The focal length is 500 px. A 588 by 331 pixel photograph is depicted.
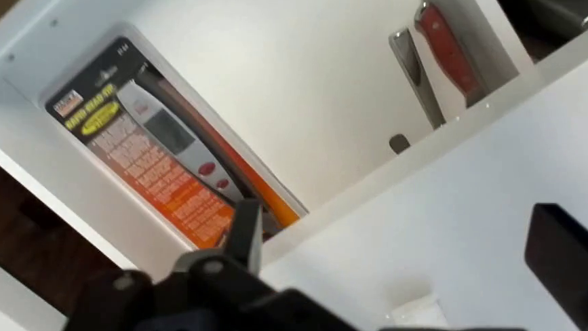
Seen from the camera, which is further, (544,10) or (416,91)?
(416,91)

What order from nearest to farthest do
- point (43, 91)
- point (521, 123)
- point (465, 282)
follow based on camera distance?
point (521, 123), point (465, 282), point (43, 91)

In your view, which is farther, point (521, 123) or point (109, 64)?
point (109, 64)

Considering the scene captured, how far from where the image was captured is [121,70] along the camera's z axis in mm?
469

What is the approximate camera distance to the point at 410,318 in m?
0.419

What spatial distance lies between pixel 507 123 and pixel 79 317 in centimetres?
32.6

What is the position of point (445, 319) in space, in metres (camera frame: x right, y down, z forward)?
(0.131, 0.133, 0.428)

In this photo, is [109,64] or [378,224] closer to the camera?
[378,224]

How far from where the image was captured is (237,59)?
1.565ft

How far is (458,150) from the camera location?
36.1 centimetres

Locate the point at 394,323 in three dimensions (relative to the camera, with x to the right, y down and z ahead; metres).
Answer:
(0.086, 0.135, 0.423)

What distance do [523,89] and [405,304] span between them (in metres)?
0.198

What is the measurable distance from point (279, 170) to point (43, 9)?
0.260 metres

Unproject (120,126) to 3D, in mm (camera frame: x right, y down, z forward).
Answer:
(-171, -38, 491)

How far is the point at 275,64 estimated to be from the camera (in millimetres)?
480

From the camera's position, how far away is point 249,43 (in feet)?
1.545

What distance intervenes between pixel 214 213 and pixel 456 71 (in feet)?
0.932

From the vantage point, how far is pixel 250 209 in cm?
15.0

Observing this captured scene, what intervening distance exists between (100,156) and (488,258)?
14.79 inches

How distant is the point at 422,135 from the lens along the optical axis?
0.509m

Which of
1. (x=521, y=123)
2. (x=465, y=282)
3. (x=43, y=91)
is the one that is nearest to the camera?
(x=521, y=123)

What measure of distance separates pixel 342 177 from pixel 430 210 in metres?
0.155

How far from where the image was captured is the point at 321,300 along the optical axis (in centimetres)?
42.6
